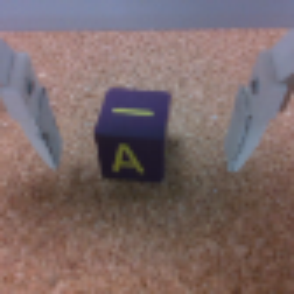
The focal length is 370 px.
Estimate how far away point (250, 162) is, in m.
0.20
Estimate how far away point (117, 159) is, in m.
0.19
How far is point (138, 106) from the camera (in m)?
0.18
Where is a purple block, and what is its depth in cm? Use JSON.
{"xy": [131, 127], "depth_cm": 17.6}
